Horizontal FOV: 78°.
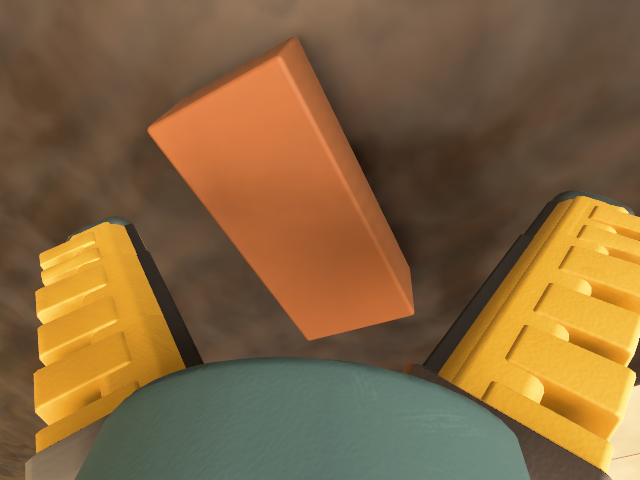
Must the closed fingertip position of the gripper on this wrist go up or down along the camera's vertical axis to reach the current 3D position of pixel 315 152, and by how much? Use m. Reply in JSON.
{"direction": "up", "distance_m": 0.034}

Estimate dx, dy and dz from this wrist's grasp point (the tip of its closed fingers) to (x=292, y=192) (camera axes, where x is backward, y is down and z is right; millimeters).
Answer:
(-38, -21, -14)

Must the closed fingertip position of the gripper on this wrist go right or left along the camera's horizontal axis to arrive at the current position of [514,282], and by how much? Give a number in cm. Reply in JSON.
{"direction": "right", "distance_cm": 3.4}

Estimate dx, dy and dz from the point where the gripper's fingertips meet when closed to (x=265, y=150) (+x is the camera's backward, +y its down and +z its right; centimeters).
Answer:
(-2.8, -3.5, -2.4)

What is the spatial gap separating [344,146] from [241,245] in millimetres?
62

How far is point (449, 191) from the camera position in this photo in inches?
7.36

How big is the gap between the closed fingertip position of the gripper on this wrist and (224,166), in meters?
0.061

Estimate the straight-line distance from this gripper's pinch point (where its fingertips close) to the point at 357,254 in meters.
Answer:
0.055

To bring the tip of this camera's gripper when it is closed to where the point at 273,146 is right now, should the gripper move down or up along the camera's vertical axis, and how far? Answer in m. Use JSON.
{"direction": "up", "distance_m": 0.036}

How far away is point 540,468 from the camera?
4.8cm

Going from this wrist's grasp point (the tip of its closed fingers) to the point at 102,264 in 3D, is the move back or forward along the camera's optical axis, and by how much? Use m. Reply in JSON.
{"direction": "back", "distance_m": 0.023}

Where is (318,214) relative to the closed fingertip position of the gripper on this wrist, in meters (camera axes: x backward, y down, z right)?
(-0.043, -0.012, -0.004)

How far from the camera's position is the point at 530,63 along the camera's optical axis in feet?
0.494

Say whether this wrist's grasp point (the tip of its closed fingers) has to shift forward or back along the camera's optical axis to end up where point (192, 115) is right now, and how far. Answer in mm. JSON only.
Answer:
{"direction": "forward", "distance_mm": 23}

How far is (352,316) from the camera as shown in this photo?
0.195 metres

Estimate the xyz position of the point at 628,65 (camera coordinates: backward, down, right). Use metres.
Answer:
(-0.147, -0.065, 0.115)

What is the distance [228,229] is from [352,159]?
0.062 metres

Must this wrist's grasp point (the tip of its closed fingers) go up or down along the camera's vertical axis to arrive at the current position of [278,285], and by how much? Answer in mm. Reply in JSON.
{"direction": "down", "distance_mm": 20}

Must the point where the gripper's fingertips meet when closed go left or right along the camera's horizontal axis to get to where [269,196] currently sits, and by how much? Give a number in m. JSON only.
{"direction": "left", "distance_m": 0.024}

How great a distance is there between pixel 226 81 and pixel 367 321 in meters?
0.126
